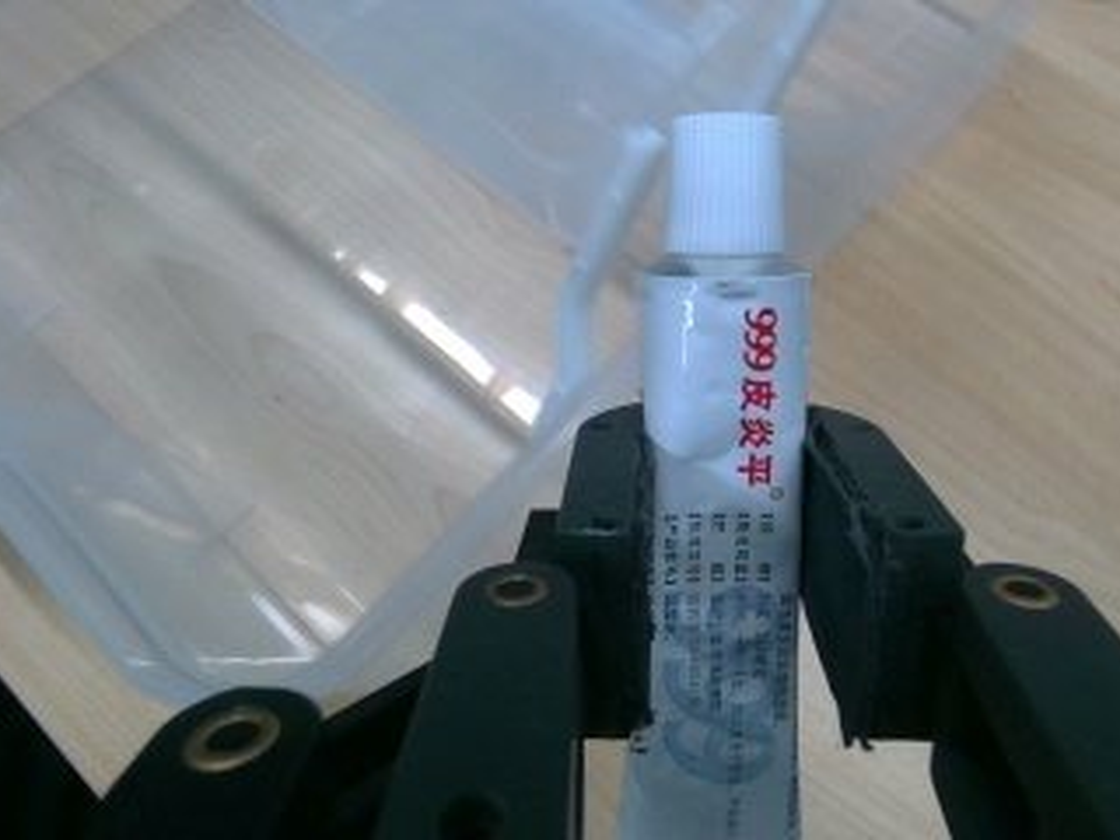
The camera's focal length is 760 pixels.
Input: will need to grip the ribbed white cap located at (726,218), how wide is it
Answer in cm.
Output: 1.4 cm
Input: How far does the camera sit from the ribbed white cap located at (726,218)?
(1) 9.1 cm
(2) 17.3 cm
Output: 1
